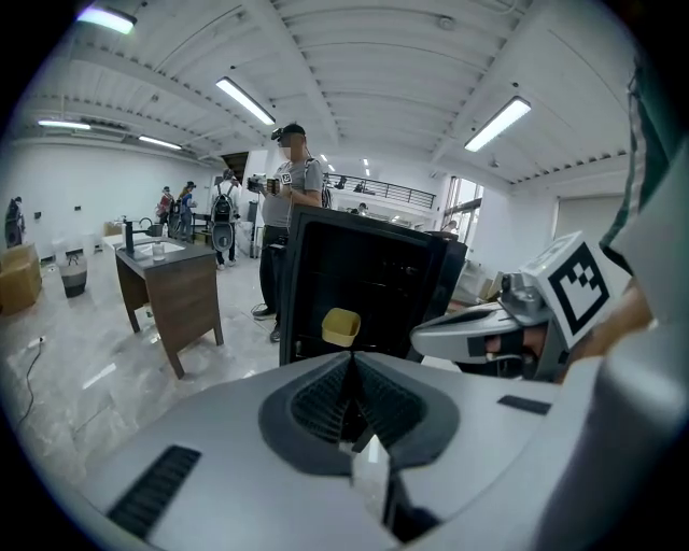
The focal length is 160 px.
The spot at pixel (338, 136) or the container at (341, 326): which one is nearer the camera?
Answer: container at (341, 326)
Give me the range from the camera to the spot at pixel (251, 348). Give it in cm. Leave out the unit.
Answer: 114.6
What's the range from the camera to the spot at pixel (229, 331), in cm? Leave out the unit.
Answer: 122.7
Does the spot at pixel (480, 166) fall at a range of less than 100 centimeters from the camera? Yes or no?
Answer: No
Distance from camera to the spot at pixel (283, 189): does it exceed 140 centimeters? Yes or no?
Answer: No
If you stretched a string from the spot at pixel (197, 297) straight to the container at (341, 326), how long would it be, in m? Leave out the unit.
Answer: 0.943
